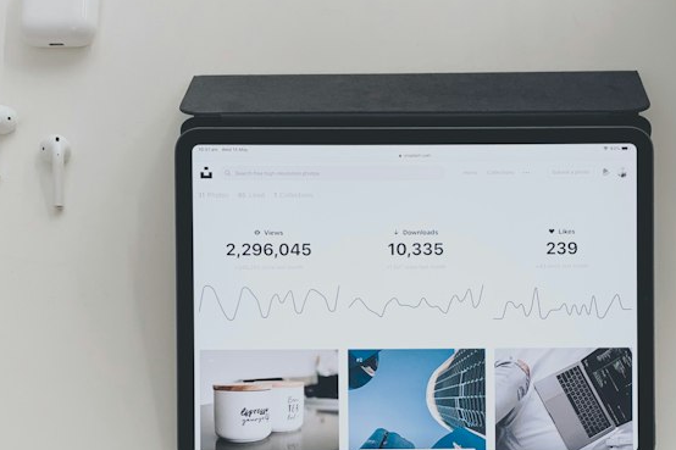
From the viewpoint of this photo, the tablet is 27.9 in away.
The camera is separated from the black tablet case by 28.4 in.
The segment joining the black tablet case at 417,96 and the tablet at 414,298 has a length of 4.3 in.
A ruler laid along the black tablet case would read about 9.6 in.
